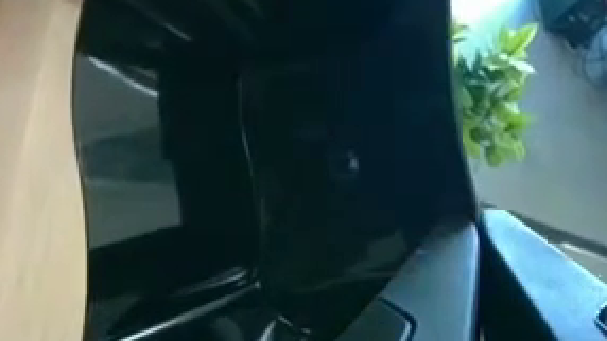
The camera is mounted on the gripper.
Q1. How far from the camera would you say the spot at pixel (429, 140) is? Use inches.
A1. 5 inches from the camera.

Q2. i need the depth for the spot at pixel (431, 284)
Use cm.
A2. I'd estimate 8 centimeters.

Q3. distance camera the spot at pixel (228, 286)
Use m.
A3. 0.16 meters.

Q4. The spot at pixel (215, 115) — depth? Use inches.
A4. 6 inches or so.

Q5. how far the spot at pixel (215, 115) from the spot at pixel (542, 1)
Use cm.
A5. Roughly 366 centimeters.

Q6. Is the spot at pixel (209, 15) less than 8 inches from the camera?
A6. yep

